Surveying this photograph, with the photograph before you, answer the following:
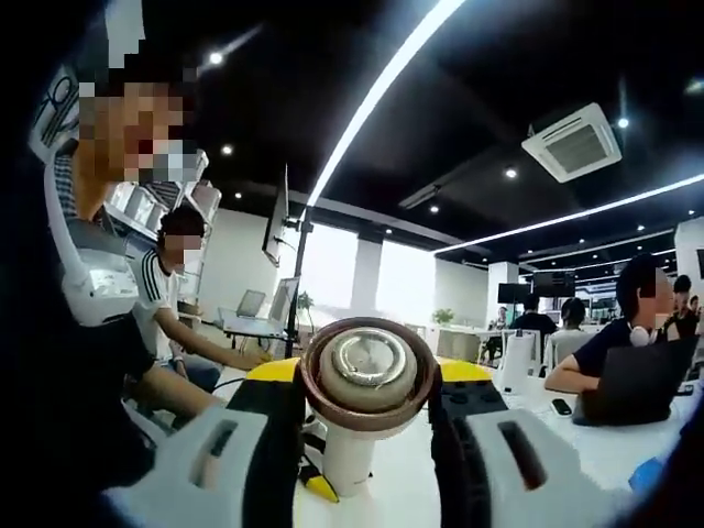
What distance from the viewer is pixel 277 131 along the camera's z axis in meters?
2.55

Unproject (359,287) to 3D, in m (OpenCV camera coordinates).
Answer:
(-0.129, 0.682, 4.980)

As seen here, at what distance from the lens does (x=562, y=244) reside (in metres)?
4.01

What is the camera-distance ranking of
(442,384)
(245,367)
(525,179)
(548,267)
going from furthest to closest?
(548,267)
(525,179)
(245,367)
(442,384)

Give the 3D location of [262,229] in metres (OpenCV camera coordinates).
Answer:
(-2.076, -0.539, 4.351)

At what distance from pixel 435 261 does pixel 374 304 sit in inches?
77.23

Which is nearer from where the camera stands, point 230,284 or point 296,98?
point 296,98

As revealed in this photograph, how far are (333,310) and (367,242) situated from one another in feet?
5.69

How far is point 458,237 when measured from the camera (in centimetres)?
521.0

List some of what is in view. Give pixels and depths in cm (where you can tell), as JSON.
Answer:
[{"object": "lid", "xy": [369, 373], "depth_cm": 8.6}, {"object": "white cup", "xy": [352, 462]}]

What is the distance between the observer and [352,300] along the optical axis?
4861mm

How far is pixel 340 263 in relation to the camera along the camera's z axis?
16.179ft

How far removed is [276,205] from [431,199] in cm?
353.5

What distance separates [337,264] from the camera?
490.3 centimetres

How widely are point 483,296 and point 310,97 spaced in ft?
19.74

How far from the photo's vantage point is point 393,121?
7.549 ft

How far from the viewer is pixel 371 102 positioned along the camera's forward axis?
5.272ft

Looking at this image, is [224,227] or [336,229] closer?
[224,227]
